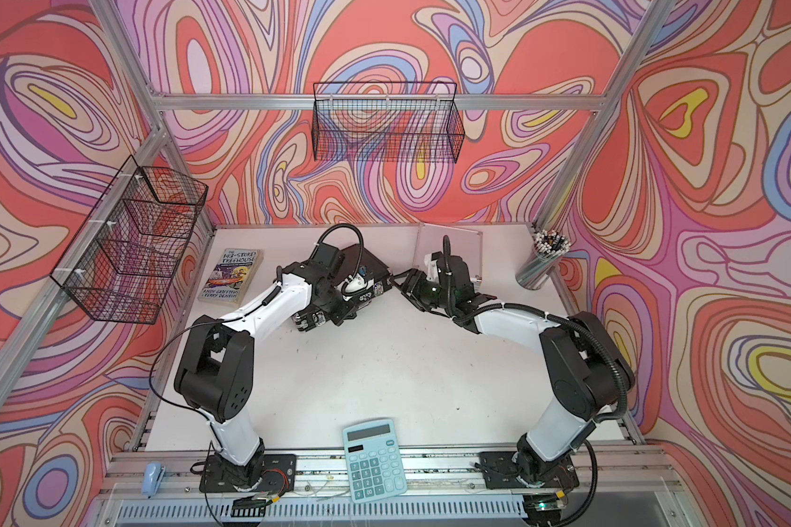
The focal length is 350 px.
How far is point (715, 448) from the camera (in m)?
0.655
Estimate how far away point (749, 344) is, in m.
0.593
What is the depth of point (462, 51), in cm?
84.6
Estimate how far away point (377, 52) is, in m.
0.844
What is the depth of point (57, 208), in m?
0.639
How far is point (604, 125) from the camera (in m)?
0.941
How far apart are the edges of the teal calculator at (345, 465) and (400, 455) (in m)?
0.121
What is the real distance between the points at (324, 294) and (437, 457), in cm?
46.3
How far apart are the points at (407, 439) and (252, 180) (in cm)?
87.2
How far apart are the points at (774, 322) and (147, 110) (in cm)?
135.3
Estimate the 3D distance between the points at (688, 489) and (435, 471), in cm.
51.9
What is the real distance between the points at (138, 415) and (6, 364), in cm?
41.8
